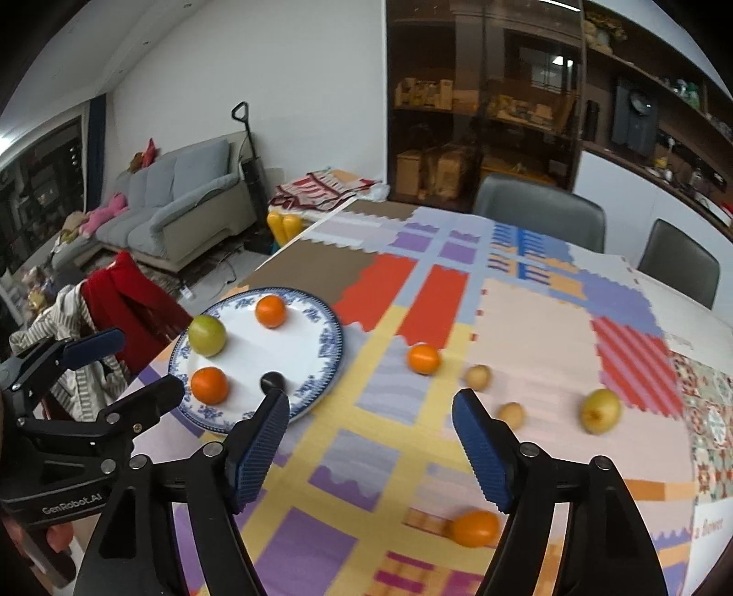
How far is the surface at x=268, y=126 to the surface at x=416, y=334 in cm?
194.9 cm.
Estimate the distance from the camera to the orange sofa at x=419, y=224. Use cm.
Orange sofa not visible.
Locate the tablecloth and estimate the distance from the camera (cm).
x=526, y=321, 34.3 cm
Locate the plate with one point.
x=336, y=342
